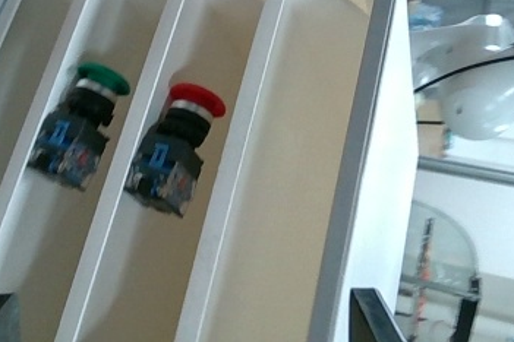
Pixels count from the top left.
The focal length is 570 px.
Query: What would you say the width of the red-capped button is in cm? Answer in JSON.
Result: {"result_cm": 3.5}
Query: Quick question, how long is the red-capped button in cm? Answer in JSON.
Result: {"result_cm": 7.9}
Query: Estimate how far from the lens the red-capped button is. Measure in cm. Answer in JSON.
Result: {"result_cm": 33.6}
